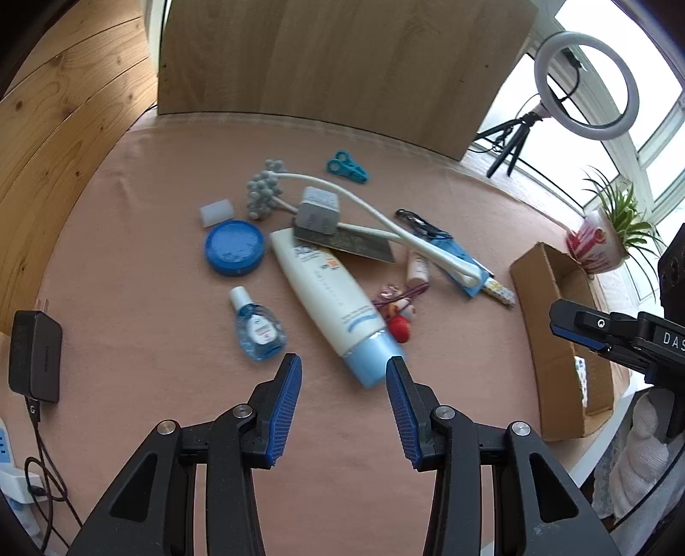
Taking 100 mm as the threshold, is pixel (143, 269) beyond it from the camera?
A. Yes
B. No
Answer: A
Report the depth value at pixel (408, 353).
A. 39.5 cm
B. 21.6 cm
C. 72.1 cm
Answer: B
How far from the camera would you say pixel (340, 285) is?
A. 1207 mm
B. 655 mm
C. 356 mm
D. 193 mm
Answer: D
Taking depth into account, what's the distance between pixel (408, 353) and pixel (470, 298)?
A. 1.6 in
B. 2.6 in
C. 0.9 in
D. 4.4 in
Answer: D
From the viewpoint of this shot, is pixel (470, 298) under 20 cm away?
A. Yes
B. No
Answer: B
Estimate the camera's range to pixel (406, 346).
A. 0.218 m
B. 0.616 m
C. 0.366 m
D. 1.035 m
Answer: A
